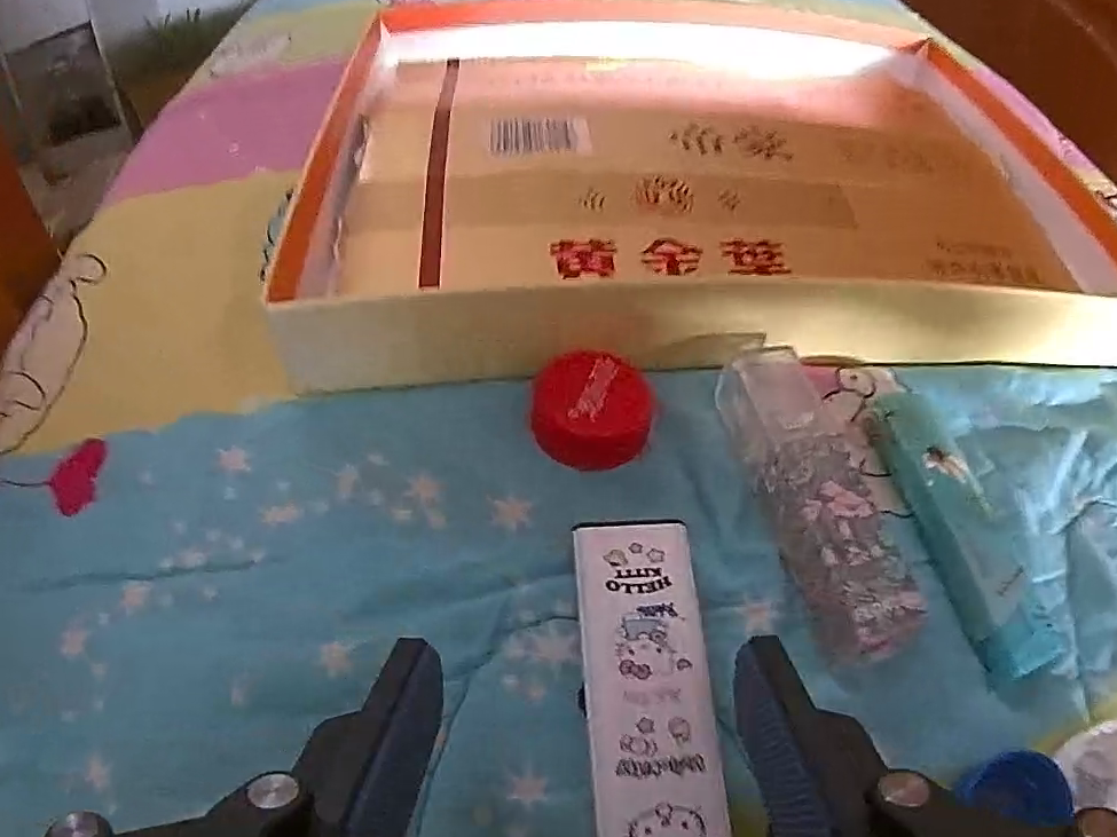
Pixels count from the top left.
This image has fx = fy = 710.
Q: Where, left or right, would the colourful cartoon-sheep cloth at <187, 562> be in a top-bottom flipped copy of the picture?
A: left
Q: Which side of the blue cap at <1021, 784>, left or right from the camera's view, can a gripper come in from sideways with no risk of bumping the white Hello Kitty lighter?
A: right
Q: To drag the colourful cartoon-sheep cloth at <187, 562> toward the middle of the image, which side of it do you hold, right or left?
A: right
